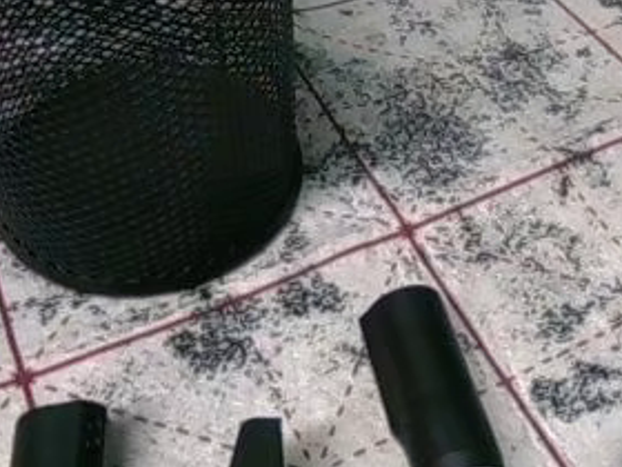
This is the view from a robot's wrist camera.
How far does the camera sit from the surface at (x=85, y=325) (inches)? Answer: approx. 8.7 inches
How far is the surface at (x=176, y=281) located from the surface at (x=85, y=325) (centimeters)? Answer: approx. 2.4 centimeters
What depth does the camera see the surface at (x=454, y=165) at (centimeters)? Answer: approx. 25.1 centimeters
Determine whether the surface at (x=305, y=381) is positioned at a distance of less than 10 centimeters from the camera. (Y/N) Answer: N
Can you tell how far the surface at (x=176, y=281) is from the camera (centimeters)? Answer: approx. 22.4 centimeters
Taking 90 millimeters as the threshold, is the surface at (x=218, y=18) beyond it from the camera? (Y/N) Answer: Y
